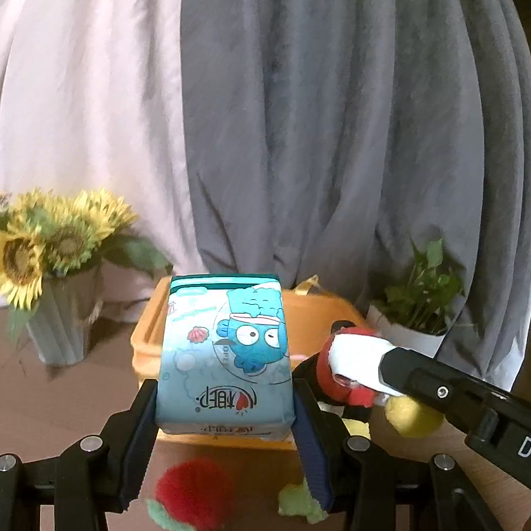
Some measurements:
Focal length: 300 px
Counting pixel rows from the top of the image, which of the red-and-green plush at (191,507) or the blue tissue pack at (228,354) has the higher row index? The red-and-green plush.
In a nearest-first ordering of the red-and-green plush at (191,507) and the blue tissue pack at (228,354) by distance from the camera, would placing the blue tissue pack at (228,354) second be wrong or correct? Wrong.
